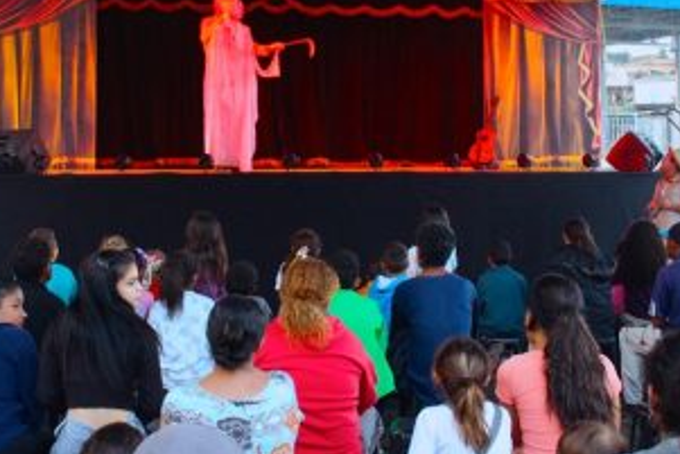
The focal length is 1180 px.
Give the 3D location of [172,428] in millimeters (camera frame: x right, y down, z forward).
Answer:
(-220, 264, 1560)

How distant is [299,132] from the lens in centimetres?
1389

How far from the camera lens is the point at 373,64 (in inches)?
549

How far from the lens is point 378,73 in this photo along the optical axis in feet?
45.8

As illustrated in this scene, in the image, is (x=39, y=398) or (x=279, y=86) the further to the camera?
(x=279, y=86)

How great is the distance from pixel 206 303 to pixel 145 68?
30.7 feet

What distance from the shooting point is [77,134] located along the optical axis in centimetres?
1270

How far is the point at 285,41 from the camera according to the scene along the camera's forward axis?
13413mm

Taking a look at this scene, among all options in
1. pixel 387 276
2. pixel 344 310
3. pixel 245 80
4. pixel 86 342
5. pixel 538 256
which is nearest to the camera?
pixel 86 342

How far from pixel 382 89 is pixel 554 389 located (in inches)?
431

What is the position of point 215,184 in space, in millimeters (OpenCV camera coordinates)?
(-1016, -351, 9592)

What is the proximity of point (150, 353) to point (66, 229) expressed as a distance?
18.9 ft

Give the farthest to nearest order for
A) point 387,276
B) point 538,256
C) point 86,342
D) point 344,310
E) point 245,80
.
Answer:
point 245,80 > point 538,256 > point 387,276 > point 344,310 > point 86,342

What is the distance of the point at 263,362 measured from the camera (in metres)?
3.75

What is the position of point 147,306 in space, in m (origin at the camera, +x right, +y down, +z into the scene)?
(-0.80, 0.33, 4.90)

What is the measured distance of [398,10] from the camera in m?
13.8

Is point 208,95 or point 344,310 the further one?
point 208,95

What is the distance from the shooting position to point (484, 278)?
6.07m

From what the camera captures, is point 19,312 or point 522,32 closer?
point 19,312

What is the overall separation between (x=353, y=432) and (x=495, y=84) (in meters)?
10.7

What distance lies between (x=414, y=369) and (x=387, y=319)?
584 millimetres

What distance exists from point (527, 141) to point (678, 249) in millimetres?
8457

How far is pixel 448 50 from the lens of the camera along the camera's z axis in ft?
46.1
